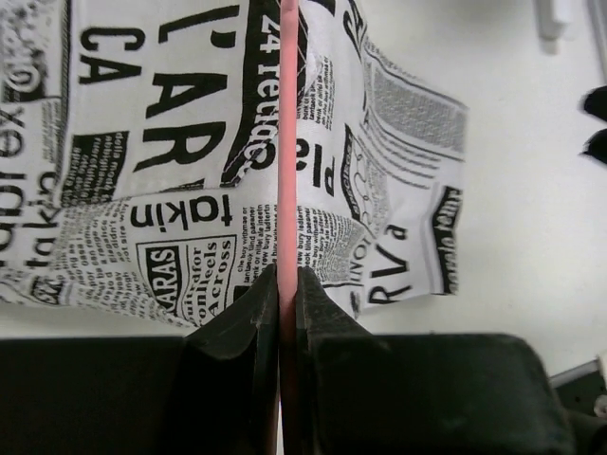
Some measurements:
how far away is the surface at [266, 162] from the camera in this shot Answer: Roughly 17.6 cm from the viewpoint.
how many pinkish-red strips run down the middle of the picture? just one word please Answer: one
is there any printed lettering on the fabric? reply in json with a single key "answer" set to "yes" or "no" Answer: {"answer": "yes"}
Where along the depth axis is the surface at [505, 209], counting from the camera? Answer: The surface at [505, 209] sits about 39.6 cm away.
Report the depth value at the surface at [70, 381]. Answer: Estimated at 3.1 cm.
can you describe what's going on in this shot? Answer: a piece of black and white fabric printed with newspaper-style words lies crumpled on a pale surface. a dark gripper pokes in from the bottom, with a thin reddish strip running up the middle of the view. a few blurry dark and light objects sit around the right edge.
depth from camera for the spot at [171, 142] Answer: It's 19.8 cm away.
